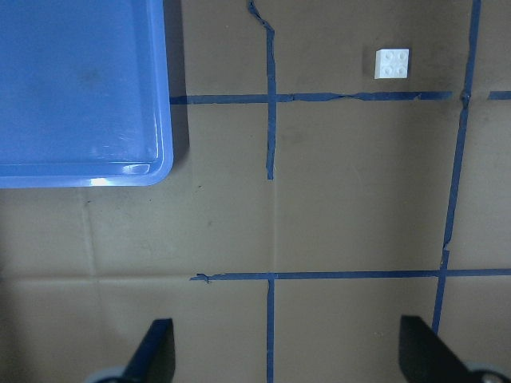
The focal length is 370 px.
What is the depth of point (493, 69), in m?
0.445
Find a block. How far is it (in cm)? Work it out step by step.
Position in the image: (391, 65)
Edge pixels: (375, 63), (407, 63)
Span in pixels = 407 − 375 = 32 px
Physical span ≈ 3.6 cm
Depth = focal length × physical span / span in pixels = 370 × 3.6 / 32 = 41.6 cm
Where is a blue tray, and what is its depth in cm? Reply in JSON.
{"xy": [85, 108], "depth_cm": 45.3}
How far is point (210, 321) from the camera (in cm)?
53.2
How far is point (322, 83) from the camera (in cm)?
44.8
